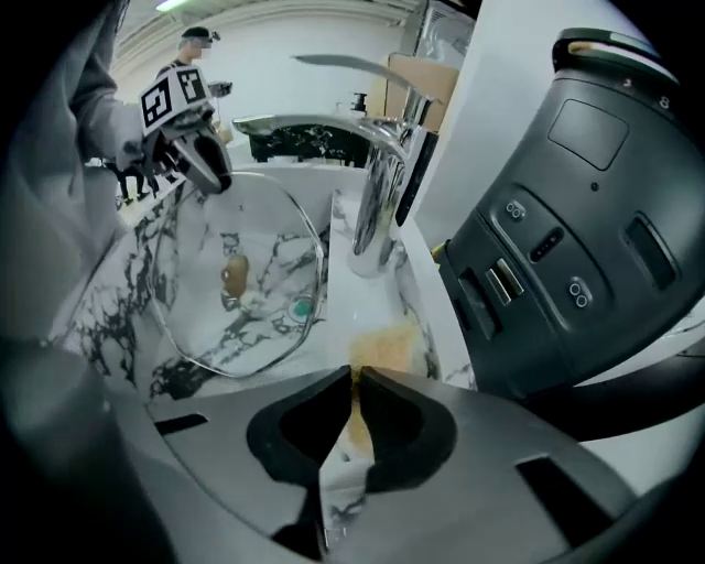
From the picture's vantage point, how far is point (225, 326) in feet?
0.797

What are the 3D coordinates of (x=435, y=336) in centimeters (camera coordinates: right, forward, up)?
(6.4, 12.5, -4.1)

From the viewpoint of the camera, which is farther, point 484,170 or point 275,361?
point 484,170

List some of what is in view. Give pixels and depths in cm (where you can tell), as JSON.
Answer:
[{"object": "lid", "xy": [246, 289], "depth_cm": 28.9}, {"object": "yellow sponge", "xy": [388, 347]}, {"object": "large dark grey appliance", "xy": [583, 219]}, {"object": "chrome faucet", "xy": [379, 188], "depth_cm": 11.8}, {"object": "green drain plug", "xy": [299, 310], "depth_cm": 29.4}]

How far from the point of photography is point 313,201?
0.330 meters

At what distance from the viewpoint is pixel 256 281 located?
0.306 m

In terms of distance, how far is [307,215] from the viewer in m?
0.358

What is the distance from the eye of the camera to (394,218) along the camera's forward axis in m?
0.139

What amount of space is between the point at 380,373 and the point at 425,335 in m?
0.060

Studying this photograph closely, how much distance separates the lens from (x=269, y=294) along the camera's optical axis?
29.8 cm

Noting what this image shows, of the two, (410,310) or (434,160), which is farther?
(434,160)

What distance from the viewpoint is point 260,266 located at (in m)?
0.329

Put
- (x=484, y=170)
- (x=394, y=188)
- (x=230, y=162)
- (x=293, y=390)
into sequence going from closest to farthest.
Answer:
(x=293, y=390)
(x=394, y=188)
(x=230, y=162)
(x=484, y=170)

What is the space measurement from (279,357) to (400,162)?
11.43 inches

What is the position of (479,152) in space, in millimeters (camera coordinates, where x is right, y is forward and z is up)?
(440, 418, 480)

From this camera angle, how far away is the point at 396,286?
0.631ft

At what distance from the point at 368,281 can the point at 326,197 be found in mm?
240

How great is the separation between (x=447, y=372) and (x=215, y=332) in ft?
1.117
